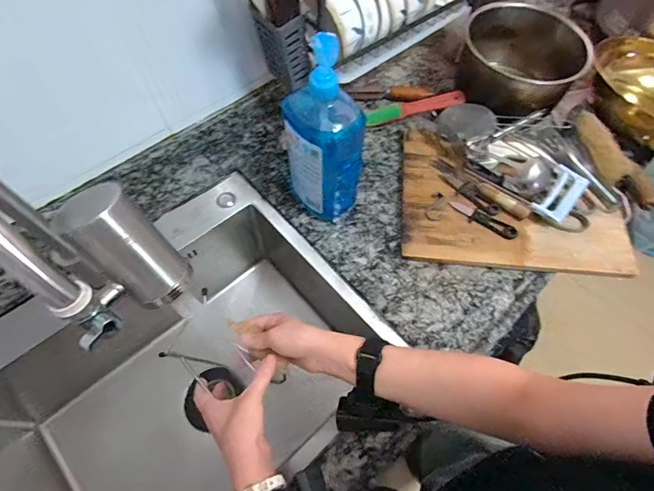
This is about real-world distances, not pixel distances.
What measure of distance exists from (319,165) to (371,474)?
40.9cm

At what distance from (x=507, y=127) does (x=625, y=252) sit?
276 millimetres

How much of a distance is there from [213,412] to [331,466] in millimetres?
168

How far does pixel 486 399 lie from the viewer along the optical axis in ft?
1.158

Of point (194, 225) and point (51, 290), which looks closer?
point (51, 290)

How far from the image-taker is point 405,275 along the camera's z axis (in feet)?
1.974

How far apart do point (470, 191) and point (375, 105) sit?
0.268 meters

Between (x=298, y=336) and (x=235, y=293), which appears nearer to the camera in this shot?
(x=298, y=336)

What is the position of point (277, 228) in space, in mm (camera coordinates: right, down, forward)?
(-82, -28, 645)

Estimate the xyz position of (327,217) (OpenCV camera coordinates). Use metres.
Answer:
(0.003, -0.048, 0.650)

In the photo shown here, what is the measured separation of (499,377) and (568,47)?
64.0cm

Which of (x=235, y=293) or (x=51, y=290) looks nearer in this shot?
(x=51, y=290)

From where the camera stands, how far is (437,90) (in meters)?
0.795

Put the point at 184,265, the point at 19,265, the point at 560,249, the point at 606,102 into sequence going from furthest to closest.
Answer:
the point at 606,102, the point at 560,249, the point at 184,265, the point at 19,265

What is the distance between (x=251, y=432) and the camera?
41.1cm

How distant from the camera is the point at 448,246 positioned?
60.3 centimetres

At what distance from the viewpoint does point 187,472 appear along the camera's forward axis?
0.696 m

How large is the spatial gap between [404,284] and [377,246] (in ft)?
0.260

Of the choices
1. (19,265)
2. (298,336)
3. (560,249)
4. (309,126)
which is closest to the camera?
(19,265)

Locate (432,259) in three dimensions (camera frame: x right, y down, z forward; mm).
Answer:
(174, 24, 608)

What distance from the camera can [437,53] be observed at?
807 mm

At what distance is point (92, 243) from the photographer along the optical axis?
307mm

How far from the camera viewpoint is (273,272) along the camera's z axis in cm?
82.0
